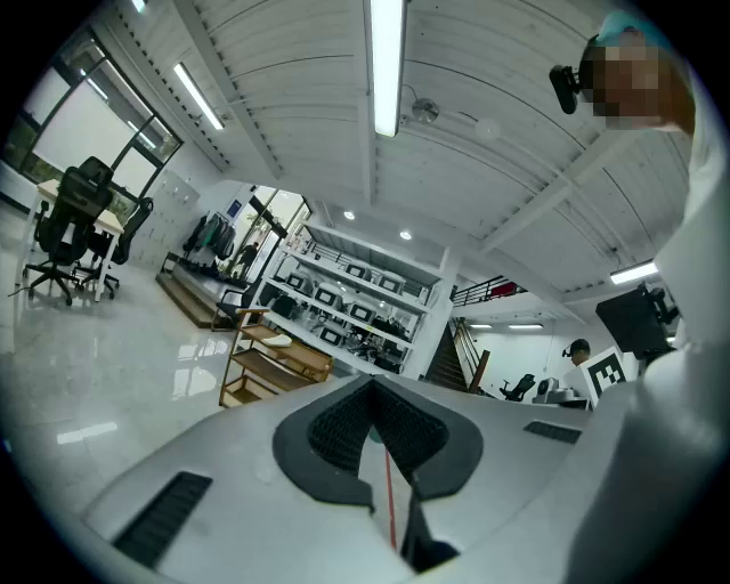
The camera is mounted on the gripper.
Query: Estimate how far from the lens pixel (x=213, y=240) is.
Result: The camera is 10.5 ft from pixel (x=213, y=240).
Query: I need the depth offset of pixel (x=273, y=286) relative to pixel (x=468, y=212), please.
Result: The gap is 1.0 ft.
Query: how far apart pixel (x=273, y=286) and pixel (x=249, y=250)
Result: approx 13.5 ft
Query: Would pixel (x=249, y=250) be more than 40 ft from the camera in this shot?
Result: no
Query: Let me check the distance from pixel (x=395, y=324) to pixel (x=213, y=240).
Result: Somewhere around 14.7 ft.
Query: Guess how far pixel (x=388, y=220) is from the lens.
Result: That's 8.7 ft.
